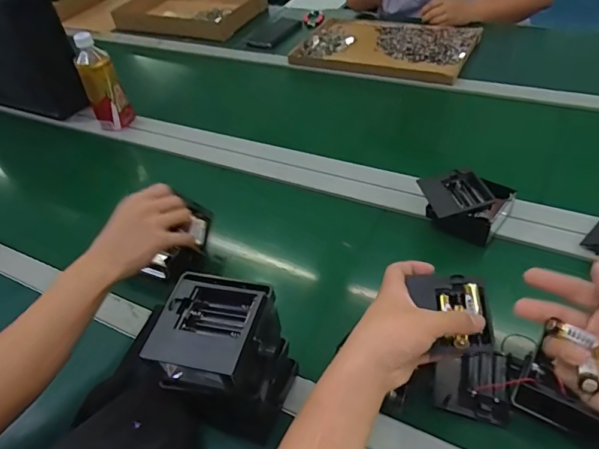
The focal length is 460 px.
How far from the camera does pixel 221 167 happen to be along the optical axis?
97.0 cm

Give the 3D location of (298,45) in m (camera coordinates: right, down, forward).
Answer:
(-0.004, -0.449, 1.175)

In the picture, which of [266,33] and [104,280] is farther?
[266,33]

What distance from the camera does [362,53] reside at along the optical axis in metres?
1.115

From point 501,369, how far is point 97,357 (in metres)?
0.477

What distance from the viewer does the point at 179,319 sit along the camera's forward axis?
402mm

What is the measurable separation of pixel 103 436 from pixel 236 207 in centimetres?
64.4

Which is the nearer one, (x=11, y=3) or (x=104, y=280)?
(x=104, y=280)

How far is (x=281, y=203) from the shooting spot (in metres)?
1.027

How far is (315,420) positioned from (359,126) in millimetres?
1034

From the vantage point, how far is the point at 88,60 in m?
0.888

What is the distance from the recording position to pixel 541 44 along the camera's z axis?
50.62 inches

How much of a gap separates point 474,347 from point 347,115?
0.952m

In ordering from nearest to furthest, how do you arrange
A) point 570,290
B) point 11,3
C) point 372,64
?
point 570,290
point 11,3
point 372,64

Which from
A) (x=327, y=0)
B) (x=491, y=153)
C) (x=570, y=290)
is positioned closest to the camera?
(x=570, y=290)

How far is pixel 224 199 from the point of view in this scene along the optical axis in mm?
1005

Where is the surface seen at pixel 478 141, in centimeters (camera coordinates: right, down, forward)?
(47.4, -21.8, 123.1)

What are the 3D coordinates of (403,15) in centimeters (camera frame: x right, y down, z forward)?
(28.6, -57.4, 129.4)

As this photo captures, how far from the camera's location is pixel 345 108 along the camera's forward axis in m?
1.268

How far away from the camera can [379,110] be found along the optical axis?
1261 millimetres

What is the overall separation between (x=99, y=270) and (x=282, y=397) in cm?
24.1

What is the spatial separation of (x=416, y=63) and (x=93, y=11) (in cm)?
110.5

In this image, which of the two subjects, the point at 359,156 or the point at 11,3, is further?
the point at 359,156
